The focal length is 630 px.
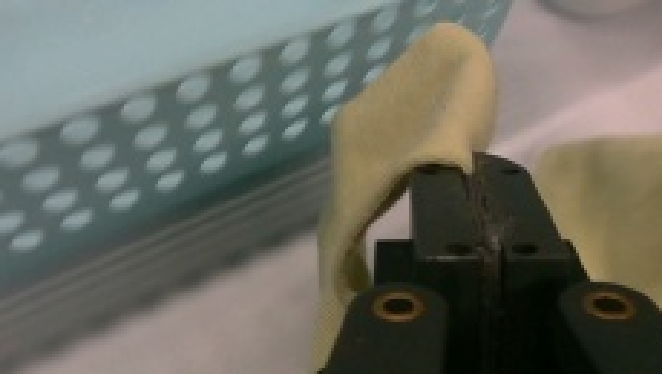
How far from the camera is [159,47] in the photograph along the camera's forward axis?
26.6 centimetres

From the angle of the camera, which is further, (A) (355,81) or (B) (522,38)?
(B) (522,38)

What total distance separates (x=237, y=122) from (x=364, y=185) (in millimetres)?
73

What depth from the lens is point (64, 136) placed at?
0.16 metres

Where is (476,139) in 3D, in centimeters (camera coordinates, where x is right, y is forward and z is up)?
(3.2, 13.6, 1.1)

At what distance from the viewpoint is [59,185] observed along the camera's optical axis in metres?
0.18

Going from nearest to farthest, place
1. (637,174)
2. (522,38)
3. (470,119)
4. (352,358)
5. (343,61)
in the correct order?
(352,358) < (470,119) < (637,174) < (343,61) < (522,38)

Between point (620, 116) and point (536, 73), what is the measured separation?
4.1cm

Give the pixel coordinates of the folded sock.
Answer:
(401, 139)

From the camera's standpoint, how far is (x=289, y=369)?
0.21 m

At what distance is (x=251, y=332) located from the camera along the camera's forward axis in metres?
0.22

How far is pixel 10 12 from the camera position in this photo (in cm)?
27.1

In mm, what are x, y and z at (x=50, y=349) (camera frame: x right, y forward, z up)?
(-88, 214, -51)

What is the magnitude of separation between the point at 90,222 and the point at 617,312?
179mm

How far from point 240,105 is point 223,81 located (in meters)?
0.02

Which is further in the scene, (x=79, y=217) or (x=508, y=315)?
(x=79, y=217)

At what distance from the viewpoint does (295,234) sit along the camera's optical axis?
23.3 centimetres

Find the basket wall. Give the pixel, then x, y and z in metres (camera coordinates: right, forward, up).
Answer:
(105,162), at (-0.062, 0.184, 0.007)

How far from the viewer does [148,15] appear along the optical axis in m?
0.27
